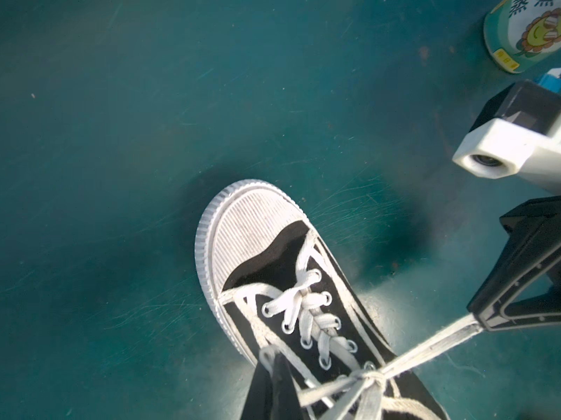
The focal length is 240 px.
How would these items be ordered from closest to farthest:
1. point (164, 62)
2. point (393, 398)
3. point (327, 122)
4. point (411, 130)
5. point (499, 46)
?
point (393, 398), point (164, 62), point (327, 122), point (411, 130), point (499, 46)

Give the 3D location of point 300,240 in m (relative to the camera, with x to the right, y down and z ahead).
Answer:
(0.014, 0.021, 0.166)

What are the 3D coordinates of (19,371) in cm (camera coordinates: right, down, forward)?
(-17.1, 9.8, 13.7)

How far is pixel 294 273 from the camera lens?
0.518 feet

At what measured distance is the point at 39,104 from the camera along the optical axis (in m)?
0.16

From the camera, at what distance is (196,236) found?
0.537 feet

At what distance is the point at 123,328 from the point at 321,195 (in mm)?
183

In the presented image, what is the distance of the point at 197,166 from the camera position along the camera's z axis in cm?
18.8

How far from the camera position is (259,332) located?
0.14m

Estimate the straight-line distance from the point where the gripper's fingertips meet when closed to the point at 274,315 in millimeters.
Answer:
54

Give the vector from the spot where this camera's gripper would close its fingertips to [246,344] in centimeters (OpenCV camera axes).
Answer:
(-1.7, 2.4, 5.6)

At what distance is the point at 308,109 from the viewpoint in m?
0.22

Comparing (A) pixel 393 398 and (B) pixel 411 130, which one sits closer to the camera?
(A) pixel 393 398

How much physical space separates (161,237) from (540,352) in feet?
1.35

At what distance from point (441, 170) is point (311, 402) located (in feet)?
0.81

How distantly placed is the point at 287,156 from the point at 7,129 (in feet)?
0.66

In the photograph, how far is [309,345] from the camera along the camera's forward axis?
0.14m

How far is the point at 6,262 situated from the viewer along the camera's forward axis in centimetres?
14.4

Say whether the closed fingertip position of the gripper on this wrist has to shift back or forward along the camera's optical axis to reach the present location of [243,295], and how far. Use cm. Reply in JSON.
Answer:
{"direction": "forward", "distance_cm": 6.0}

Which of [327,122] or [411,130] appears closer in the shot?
[327,122]

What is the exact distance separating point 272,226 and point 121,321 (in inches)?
4.93

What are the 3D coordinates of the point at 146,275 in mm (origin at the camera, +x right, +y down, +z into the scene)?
(-99, 46, 166)

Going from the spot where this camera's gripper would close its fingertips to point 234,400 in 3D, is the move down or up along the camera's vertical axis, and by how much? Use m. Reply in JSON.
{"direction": "down", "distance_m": 0.080}

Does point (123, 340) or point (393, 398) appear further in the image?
point (123, 340)

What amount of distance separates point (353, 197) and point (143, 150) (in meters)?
0.18

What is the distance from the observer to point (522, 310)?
158mm

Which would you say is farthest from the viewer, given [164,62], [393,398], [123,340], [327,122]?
[327,122]
